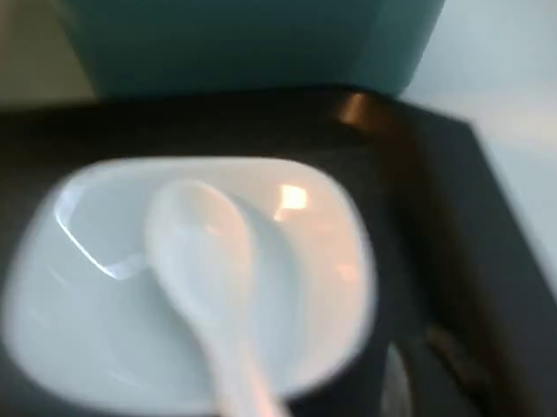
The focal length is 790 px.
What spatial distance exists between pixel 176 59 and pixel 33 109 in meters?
0.079

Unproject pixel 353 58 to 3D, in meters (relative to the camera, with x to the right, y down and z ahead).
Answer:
(0.040, -0.080, 0.424)

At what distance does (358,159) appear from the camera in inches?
15.25

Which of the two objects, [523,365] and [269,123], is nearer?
[523,365]

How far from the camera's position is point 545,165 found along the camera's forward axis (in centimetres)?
41.3

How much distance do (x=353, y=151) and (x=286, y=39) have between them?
70 mm

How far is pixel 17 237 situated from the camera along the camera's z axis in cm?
34.5

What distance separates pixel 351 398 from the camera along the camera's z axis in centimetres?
28.7

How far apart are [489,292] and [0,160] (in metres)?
0.235

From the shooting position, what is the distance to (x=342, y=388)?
0.290 metres

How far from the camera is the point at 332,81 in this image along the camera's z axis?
17.19 inches

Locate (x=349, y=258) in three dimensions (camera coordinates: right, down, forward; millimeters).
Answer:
(26, 18, 296)

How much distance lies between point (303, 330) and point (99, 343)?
71 millimetres

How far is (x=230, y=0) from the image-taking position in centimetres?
38.6

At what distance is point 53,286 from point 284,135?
6.16 inches

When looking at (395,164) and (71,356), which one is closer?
(71,356)

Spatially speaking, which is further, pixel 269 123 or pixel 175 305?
pixel 269 123

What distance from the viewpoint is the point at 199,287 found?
11.55 inches

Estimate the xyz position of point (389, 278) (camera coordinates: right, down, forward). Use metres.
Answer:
(0.045, 0.028, 0.329)

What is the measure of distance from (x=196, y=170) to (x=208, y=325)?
74mm

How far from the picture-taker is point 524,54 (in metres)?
0.493
